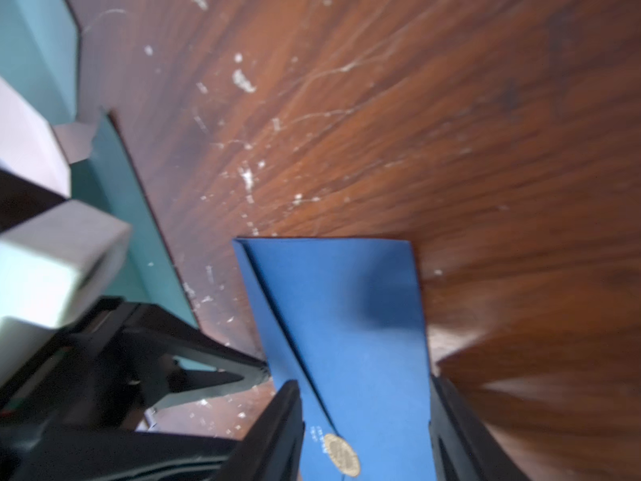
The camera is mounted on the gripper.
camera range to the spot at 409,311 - 96 mm.
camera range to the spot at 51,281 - 99 mm.
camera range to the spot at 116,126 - 251 mm.
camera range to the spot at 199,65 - 140 mm.
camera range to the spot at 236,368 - 175 mm.
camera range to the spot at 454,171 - 73 mm.
